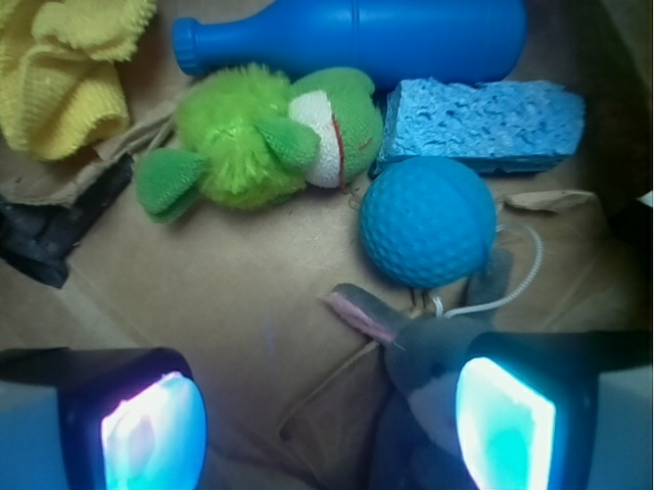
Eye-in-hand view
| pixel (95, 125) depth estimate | 4.0 inches |
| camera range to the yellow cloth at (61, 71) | 3.7 inches |
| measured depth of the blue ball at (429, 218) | 3.4 inches |
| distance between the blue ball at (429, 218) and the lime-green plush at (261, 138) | 1.9 inches |
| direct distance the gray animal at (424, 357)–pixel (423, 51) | 3.7 inches |
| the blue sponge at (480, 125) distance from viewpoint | 4.1 inches |
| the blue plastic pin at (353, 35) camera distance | 3.9 inches |
